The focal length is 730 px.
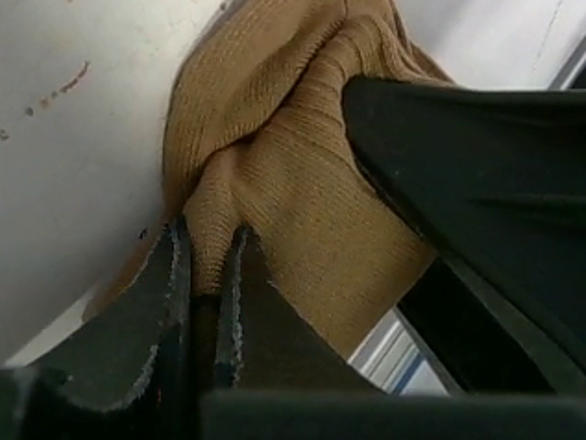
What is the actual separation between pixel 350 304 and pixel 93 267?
5.4cm

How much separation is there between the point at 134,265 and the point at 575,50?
346 mm

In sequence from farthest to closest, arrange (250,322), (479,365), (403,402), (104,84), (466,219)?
(479,365) > (466,219) > (104,84) > (250,322) > (403,402)

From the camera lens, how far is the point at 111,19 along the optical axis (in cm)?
11.5

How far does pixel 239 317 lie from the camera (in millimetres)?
97

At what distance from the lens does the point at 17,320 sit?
0.426 ft

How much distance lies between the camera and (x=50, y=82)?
0.110 meters

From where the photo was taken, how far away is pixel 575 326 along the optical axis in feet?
0.435

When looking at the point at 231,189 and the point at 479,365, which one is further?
the point at 479,365

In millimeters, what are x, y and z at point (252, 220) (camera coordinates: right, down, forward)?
(-8, 0, 145)

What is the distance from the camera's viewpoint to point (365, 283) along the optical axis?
0.157 m

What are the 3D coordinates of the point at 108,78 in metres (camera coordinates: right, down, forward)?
(-0.032, -0.024, 0.120)

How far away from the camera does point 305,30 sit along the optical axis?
152 millimetres

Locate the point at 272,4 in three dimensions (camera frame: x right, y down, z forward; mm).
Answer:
(-4, -43, 142)

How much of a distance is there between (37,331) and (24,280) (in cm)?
1.4

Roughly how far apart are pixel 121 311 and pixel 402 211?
0.068m

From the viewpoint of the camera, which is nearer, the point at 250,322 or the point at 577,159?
the point at 250,322

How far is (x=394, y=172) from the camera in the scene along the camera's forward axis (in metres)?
0.147

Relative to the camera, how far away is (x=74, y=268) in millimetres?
136

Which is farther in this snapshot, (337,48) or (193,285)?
(337,48)

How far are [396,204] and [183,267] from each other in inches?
1.96

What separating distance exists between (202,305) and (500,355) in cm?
9.6

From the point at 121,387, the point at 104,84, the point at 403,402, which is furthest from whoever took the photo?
the point at 104,84
